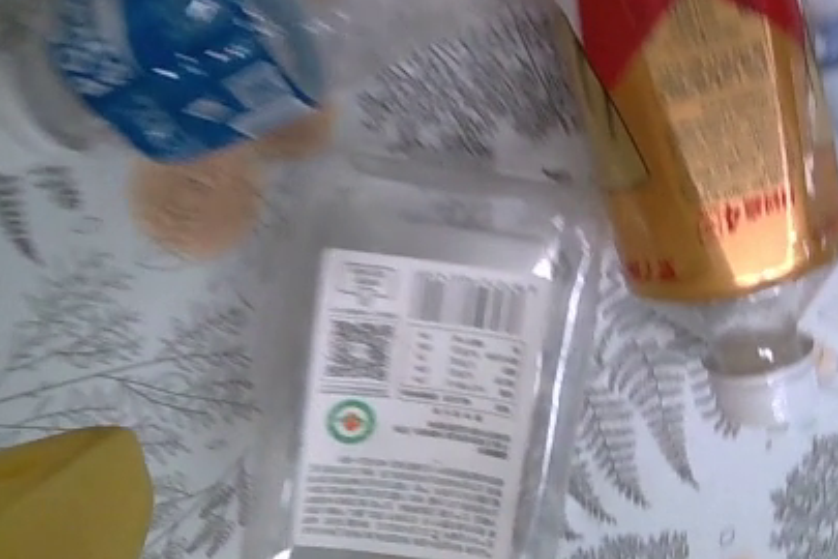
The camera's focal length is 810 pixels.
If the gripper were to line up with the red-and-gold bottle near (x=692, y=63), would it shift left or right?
Right
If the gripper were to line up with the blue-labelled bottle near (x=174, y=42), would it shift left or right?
Left
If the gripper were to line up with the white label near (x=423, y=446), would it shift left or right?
Left
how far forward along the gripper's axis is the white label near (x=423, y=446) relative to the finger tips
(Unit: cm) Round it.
9 centimeters
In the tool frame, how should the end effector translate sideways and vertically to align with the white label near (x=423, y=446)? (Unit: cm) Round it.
Left 3 centimeters, down 9 centimeters
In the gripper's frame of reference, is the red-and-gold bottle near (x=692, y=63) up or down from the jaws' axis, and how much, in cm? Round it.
1 centimeter up
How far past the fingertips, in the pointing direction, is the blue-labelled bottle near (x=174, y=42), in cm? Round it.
12 centimeters
